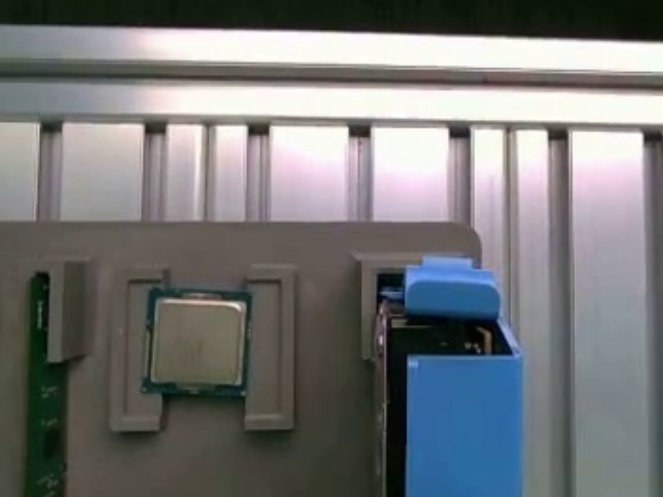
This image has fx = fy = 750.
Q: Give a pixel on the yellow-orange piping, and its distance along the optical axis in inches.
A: no yellow-orange piping in this image
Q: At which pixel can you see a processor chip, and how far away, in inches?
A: (198, 341), 10.6 inches
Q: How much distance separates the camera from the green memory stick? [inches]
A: 10.3
